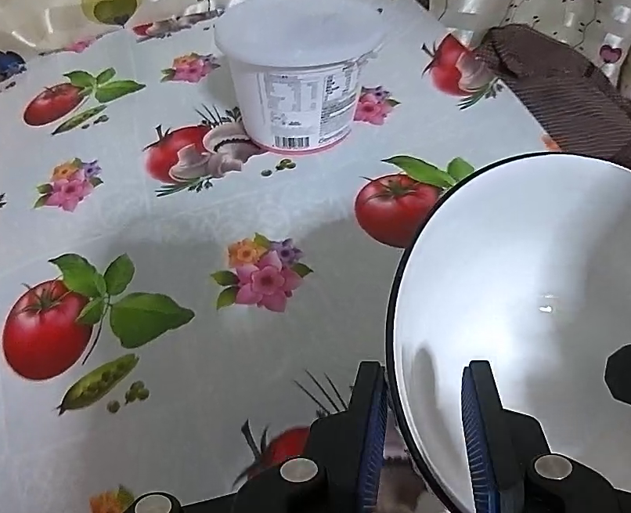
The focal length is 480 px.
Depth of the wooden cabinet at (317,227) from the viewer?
can't see any wooden cabinet
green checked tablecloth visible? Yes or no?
no
